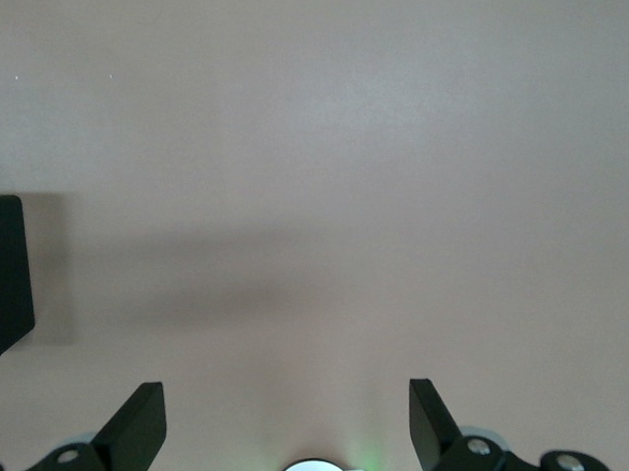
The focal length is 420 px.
Q: How far is the point at x=26, y=142 from me, looking through this camera (centimetres)? Answer in a sentence.
A: The depth is 62.1 centimetres.
Q: At what distance from the camera does the point at x=546, y=391 appear (centimetres)? Tell me briefly.
A: 70.9 centimetres.
Q: Give me the depth of the point at x=417, y=120. Measure in centimetres. Answer in a sentence.
A: It's 62.1 centimetres away.
Q: Depth reading at the point at x=166, y=350 (centimetres)? Answer in a sentence.
A: I'd estimate 69.0 centimetres.
Q: From this vantage point, how far off is the point at x=282, y=465 (centimetres)? Tell me briefly.
A: Somewhere near 73.5 centimetres.
Q: is the point at x=429, y=171 closer than 50 centimetres to the camera
Return a boolean.
A: false
Q: Under 27 centimetres from the camera, the point at x=568, y=289? Return a boolean.
A: false
Q: If I drew a straight line from the point at x=429, y=171 to the point at x=417, y=120, how long would it be (centimetres)? Answer in a sentence.
A: That's roughly 7.8 centimetres.
